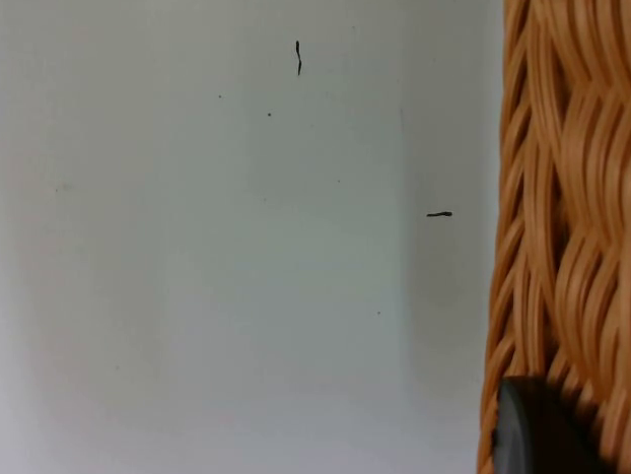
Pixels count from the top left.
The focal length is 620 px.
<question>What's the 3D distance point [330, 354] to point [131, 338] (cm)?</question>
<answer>Roughly 9.0 centimetres.</answer>
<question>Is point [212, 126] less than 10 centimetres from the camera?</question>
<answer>No.</answer>
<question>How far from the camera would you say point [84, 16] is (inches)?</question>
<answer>Roughly 9.3 inches.</answer>
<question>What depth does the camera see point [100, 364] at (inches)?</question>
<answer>Roughly 10.0 inches.</answer>
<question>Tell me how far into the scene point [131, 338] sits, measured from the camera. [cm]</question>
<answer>Roughly 25.8 centimetres.</answer>
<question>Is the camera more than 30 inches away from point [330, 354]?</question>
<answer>No.</answer>
